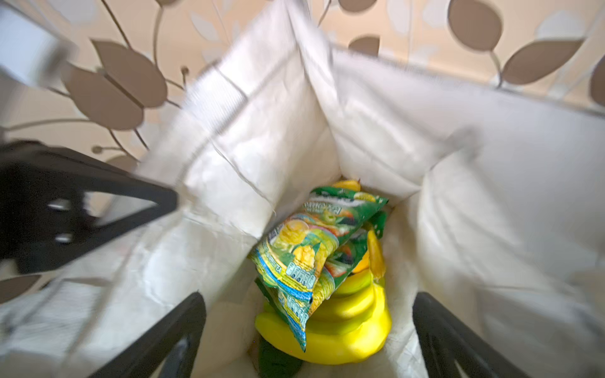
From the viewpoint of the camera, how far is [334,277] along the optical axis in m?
0.220

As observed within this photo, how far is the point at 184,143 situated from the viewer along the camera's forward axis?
0.539 feet

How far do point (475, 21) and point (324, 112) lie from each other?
382 mm

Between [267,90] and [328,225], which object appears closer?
[267,90]

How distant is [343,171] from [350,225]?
14.2cm

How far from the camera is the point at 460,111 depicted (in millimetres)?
405

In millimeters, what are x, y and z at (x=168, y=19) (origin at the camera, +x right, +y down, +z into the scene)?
(-276, -299, 413)

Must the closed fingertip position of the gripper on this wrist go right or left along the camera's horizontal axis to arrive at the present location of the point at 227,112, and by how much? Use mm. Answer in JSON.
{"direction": "left", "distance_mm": 62}

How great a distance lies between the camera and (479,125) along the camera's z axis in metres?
0.382

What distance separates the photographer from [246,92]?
6.23 inches

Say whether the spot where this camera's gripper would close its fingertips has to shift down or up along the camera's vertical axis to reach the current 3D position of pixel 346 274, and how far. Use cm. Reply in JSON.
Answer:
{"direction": "down", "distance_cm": 4.1}

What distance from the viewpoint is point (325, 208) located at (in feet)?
0.835

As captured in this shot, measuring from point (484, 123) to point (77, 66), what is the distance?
2.332 ft

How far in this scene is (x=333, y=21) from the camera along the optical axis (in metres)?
0.578

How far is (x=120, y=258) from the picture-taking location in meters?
0.163

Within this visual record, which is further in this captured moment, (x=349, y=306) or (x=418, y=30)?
(x=418, y=30)

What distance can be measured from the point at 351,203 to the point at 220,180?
0.478 ft

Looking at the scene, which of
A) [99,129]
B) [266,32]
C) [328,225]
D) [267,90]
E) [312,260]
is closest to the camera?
[266,32]

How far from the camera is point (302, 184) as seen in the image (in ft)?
0.945

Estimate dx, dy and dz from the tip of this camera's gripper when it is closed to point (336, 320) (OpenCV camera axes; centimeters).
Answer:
(3.2, 9.9, 15.2)

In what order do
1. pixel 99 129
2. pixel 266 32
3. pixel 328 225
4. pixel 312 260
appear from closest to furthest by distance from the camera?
pixel 266 32 → pixel 312 260 → pixel 328 225 → pixel 99 129

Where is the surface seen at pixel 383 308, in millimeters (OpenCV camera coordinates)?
(73, 117, 212)

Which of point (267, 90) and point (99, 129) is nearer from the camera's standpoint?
point (267, 90)

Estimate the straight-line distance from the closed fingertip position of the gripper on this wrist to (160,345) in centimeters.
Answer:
5.4

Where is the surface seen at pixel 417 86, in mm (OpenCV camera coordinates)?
(231, -197, 459)

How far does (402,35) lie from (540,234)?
0.440 m

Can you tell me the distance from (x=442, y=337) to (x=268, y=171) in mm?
174
